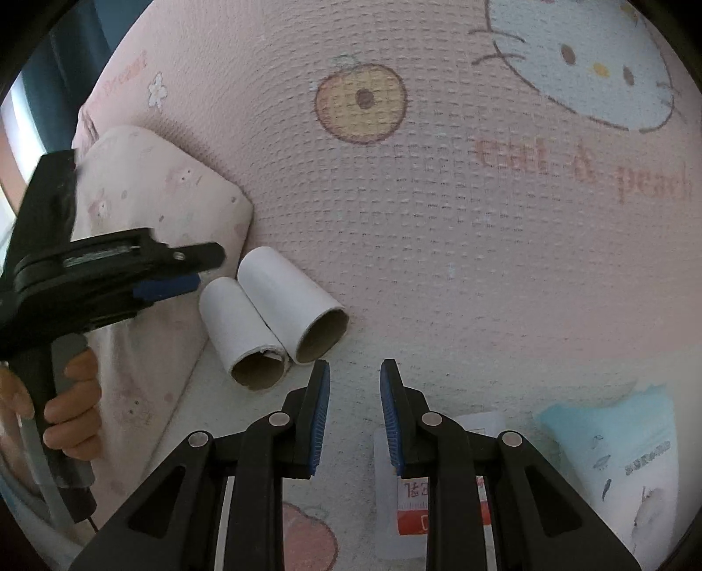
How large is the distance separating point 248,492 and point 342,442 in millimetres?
109

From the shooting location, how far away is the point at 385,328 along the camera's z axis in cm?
19.4

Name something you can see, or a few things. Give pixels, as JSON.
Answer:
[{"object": "red label", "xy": [412, 514]}, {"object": "pale pink pillow", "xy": [149, 211]}, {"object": "light blue pouch", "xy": [623, 461]}]

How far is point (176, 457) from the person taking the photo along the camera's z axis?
0.06m

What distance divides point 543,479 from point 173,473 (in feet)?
0.35

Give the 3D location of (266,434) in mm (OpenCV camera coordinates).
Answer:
(-26, 44, 73)

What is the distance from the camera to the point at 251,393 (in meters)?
0.18

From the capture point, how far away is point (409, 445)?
0.242ft

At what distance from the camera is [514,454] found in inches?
2.37

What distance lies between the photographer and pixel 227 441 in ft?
0.24

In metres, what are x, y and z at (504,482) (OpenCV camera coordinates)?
(0.044, 0.054, 0.053)

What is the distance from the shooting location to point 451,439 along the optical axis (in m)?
0.07

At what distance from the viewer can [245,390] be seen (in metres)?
0.18
